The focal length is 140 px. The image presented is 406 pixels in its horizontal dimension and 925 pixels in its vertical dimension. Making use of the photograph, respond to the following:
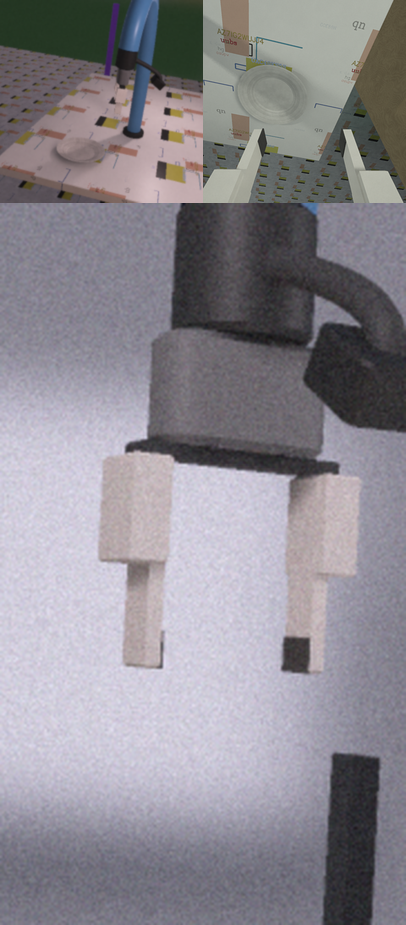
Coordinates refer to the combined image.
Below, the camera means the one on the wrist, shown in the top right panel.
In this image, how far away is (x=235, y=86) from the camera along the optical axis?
0.369 meters

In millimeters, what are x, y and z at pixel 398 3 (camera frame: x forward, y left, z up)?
(801, -521, 541)

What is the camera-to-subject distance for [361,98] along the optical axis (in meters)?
1.000

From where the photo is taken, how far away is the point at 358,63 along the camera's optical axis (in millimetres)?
319

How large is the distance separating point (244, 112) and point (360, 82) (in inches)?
35.63

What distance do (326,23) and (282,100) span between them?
206 millimetres

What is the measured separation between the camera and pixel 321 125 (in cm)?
43.0

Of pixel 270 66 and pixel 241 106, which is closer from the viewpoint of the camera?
pixel 270 66

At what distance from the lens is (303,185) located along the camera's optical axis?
2219 mm

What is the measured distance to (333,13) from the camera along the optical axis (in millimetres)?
269

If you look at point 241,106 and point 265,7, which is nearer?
point 265,7

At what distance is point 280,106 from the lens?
39.1cm

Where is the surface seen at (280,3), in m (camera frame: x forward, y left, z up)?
(0.264, 0.044, 0.180)

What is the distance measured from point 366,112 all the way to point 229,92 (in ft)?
4.199

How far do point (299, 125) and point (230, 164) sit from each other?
2028 mm

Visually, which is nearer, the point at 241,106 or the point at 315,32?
the point at 315,32

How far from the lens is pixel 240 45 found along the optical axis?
31.1cm
